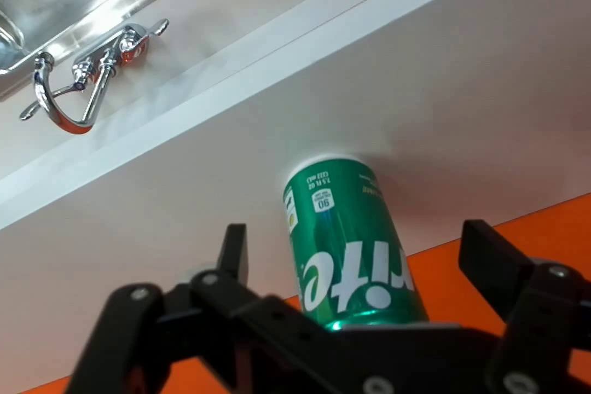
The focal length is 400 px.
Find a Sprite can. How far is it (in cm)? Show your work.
Pixel: (352, 241)
Opposite edges: (295, 269), (396, 231)
Apparent size = sqrt((396 - 295)**2 + (269 - 231)**2) = 108 px
Real size ~ 5.2 cm
Depth = focal length * real size / apparent size = 400 * 5.2 / 108 = 19.3 cm
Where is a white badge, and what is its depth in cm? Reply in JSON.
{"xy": [323, 200], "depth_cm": 19.9}
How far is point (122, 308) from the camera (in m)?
0.101
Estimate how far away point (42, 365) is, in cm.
38.9
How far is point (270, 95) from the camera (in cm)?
18.8
